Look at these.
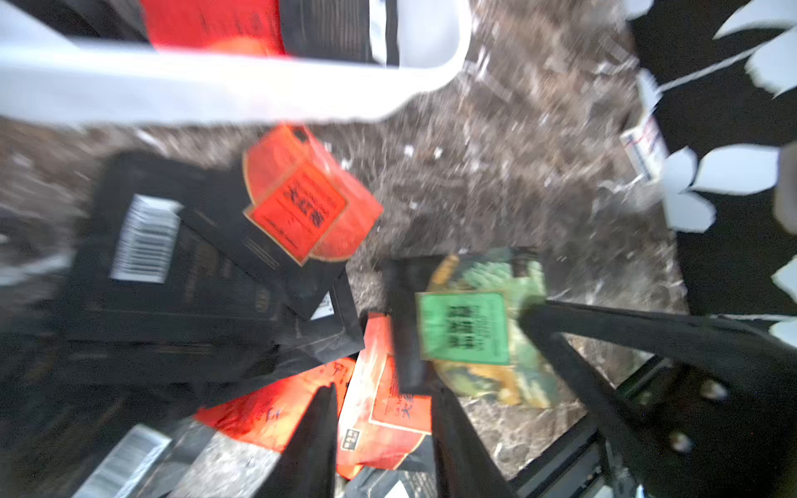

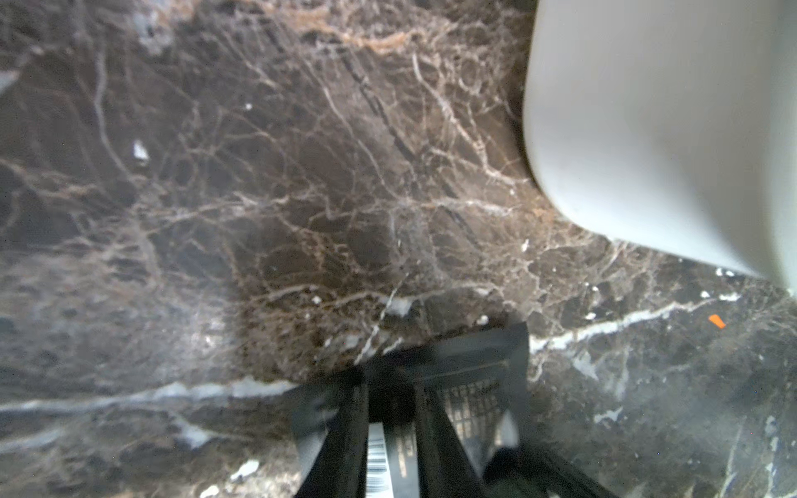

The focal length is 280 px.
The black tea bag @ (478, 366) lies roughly 34 mm from the fingertips.
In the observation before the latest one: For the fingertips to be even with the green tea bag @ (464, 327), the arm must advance 47 mm.
